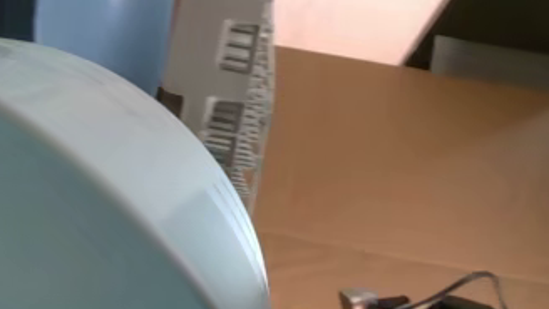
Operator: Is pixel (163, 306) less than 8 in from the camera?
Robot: Yes
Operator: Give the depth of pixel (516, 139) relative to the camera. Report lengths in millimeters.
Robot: About 1192 mm
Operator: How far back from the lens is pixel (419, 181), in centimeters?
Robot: About 116.9 cm
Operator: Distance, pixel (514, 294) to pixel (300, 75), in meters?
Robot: About 0.643 m
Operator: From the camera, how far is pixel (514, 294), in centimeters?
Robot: About 113.2 cm
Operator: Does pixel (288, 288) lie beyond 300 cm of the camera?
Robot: No
